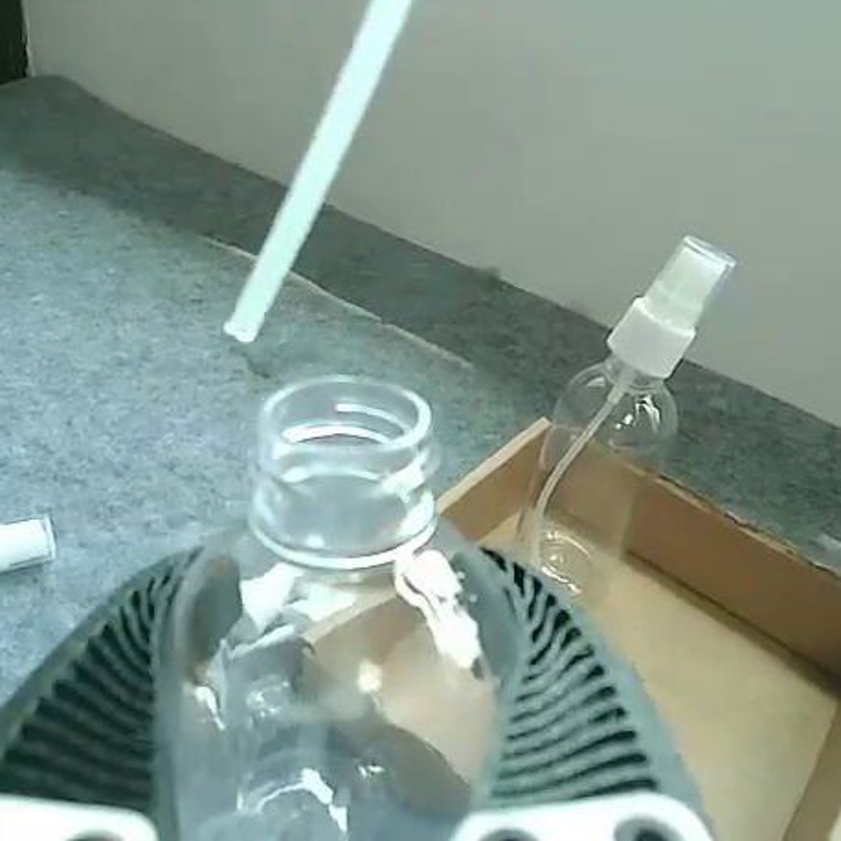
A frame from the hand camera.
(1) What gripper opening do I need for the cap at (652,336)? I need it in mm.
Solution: 18 mm
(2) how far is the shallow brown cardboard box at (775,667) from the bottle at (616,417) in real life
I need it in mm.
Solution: 122 mm
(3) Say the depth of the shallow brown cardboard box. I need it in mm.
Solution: 313 mm
